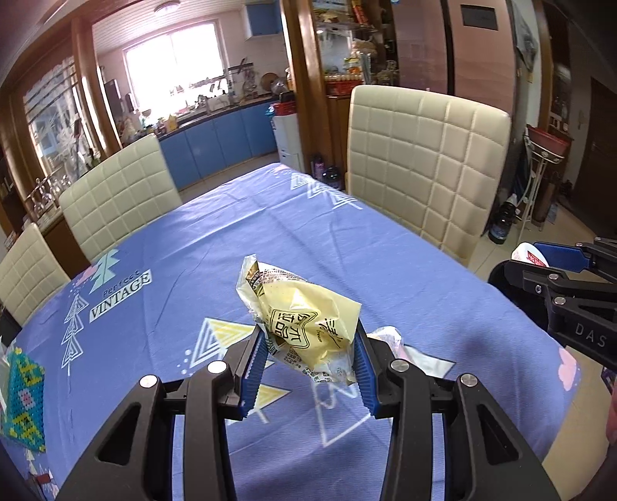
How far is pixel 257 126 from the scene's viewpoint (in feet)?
8.862

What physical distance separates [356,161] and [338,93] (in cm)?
125.4

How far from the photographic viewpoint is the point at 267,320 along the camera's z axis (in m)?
0.106

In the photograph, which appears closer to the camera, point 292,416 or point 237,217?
point 292,416

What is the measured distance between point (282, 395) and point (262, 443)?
0.054 metres

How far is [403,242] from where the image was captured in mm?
324

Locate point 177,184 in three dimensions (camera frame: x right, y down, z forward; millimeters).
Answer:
(-1660, -985, 2580)

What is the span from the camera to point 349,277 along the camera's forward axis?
29.2 cm

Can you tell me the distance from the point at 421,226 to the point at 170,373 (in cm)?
56.1

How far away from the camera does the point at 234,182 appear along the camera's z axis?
1.811 ft

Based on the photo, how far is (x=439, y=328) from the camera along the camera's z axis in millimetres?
223

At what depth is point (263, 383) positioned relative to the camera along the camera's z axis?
0.212 m

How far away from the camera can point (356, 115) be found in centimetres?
49.9

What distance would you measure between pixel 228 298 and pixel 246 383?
0.775 ft

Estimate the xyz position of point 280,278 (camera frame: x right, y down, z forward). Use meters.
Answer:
(-0.014, 0.008, 0.120)

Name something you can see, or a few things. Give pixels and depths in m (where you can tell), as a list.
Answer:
- crumpled yellow plastic snack wrapper [305, 324]: 0.103 m
- tablecloth [216, 239]: 0.390 m
- beaded green mat [23, 393]

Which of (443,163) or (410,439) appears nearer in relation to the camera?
(410,439)

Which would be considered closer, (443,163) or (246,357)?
(246,357)
